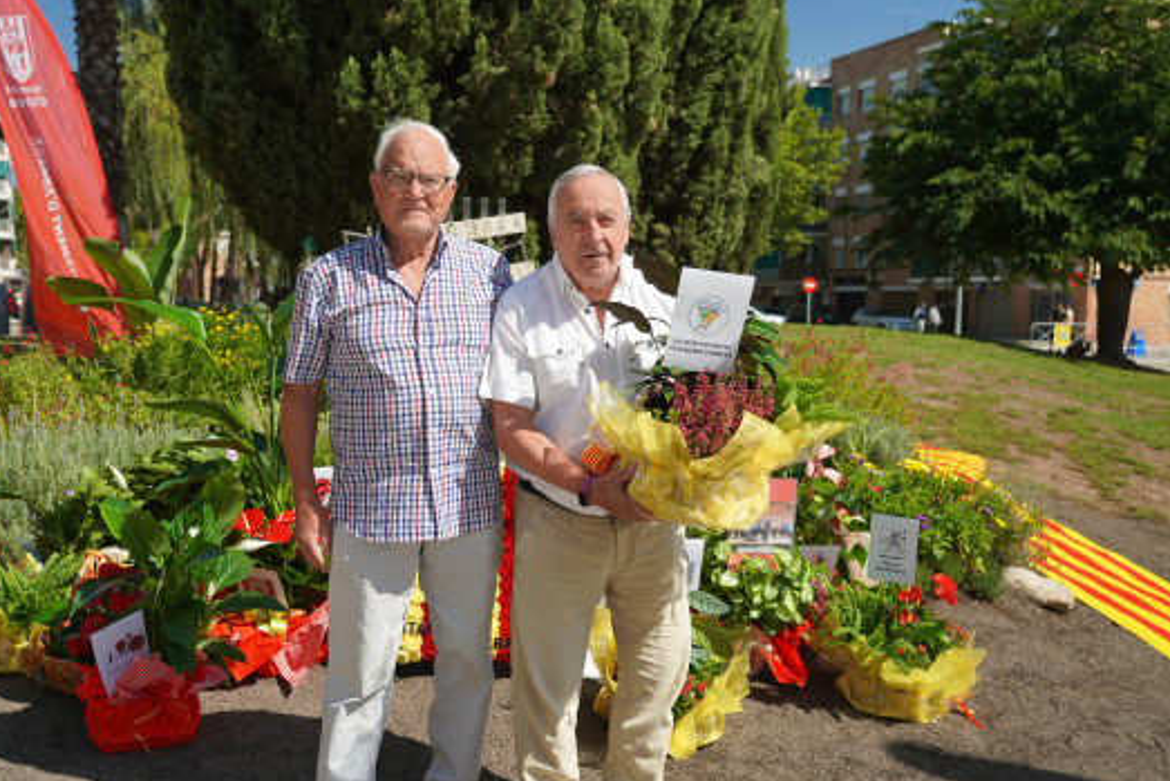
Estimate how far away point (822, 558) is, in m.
4.078
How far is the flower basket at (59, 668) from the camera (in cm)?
334.0
